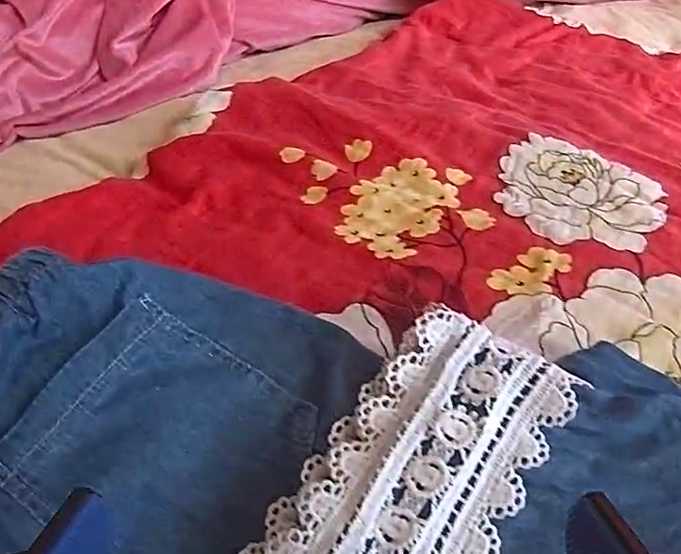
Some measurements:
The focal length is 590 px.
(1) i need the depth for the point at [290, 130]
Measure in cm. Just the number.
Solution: 41.3
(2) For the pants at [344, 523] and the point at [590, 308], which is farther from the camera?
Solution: point at [590, 308]
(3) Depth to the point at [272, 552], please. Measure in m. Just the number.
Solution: 0.168
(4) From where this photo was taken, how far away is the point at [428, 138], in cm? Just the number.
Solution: 38.9
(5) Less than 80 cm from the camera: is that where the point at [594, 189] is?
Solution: yes
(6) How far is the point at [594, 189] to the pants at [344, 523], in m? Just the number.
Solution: 0.263
